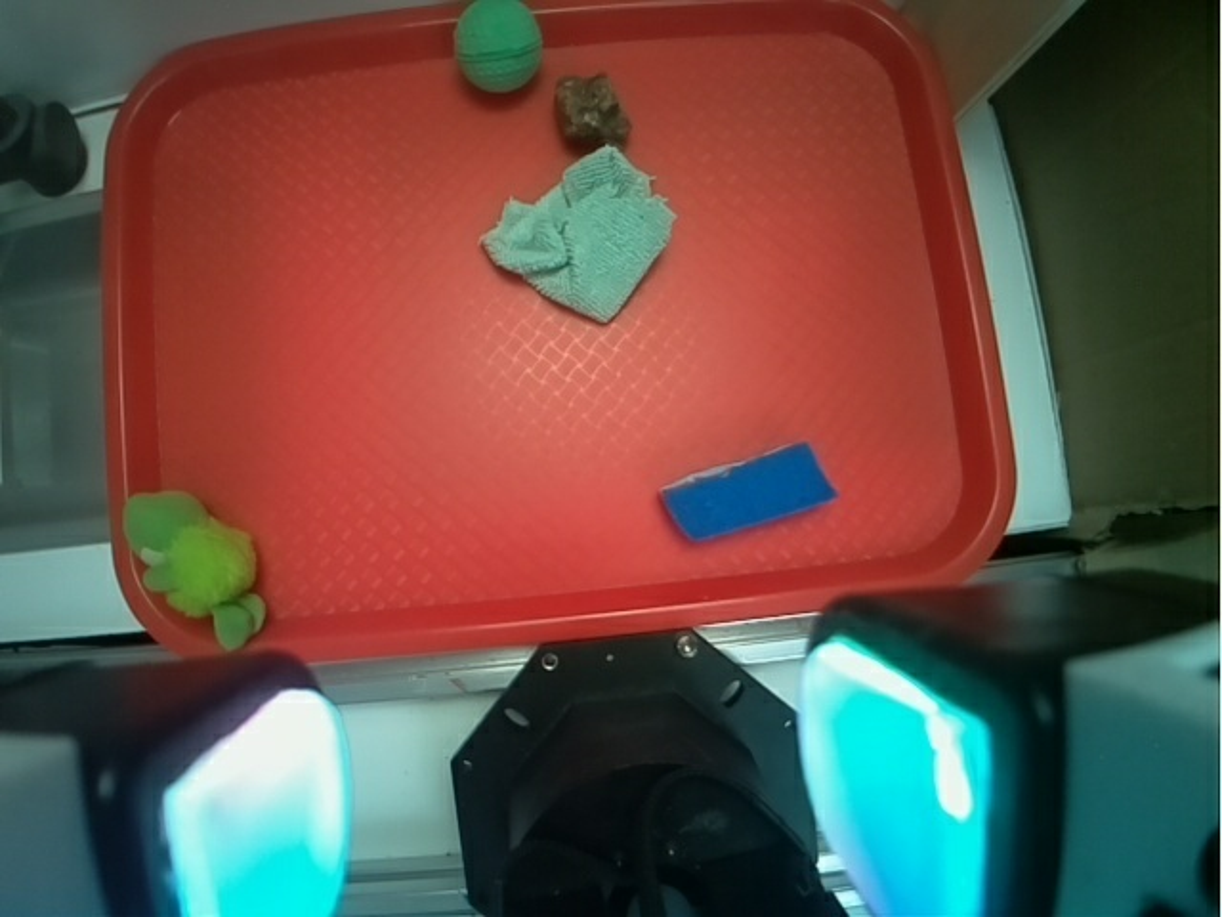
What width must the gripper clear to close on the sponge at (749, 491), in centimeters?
2.8 cm.
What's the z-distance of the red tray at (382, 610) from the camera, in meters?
0.276 m.
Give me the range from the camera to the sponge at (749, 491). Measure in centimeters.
26.2 cm.
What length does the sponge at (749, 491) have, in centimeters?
6.8 cm.
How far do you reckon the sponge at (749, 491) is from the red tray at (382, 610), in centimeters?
16.7 cm.
